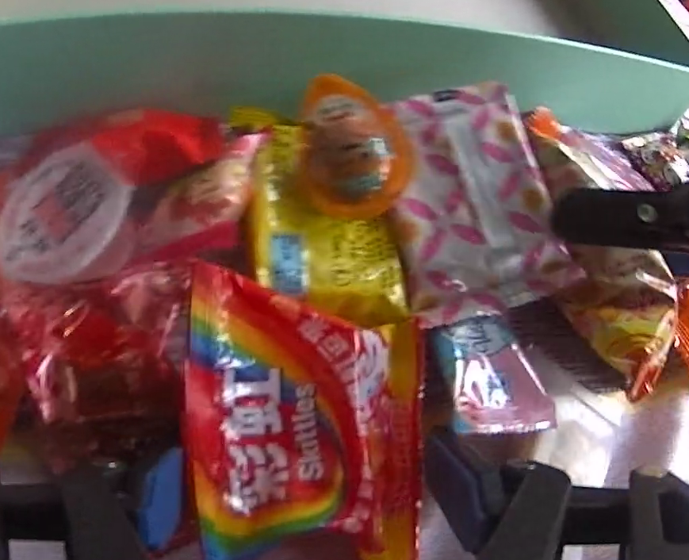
So how far away from us is the yellow packet located at (322, 261) in this picture, in meters? Digits only.
Answer: 0.185
Out of the surface at (290, 466) and the surface at (598, 293), which is closer in?
Answer: surface at (290, 466)
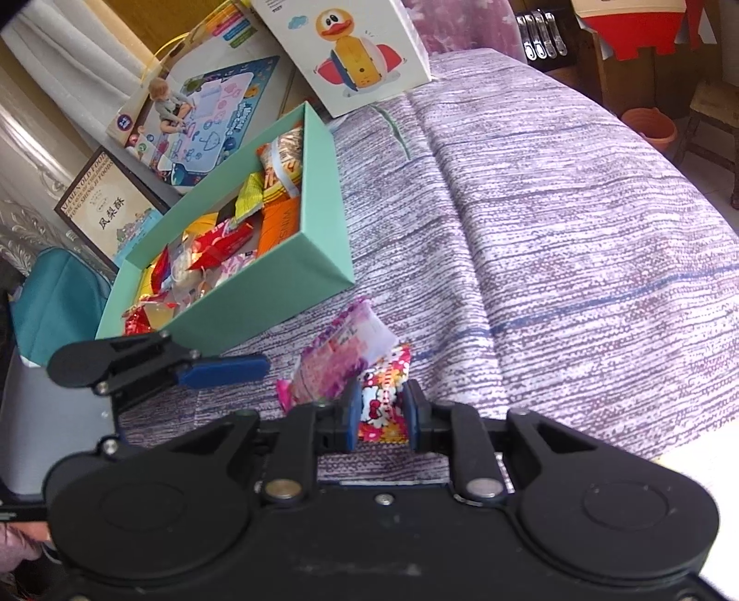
So how far away from us is the framed box located at (106, 213) in this picture, in meters? Digits only.
Answer: 0.474
Out of the play-mat box located at (203, 111) and the white duck toy box located at (351, 51), which is closer in?
Answer: white duck toy box
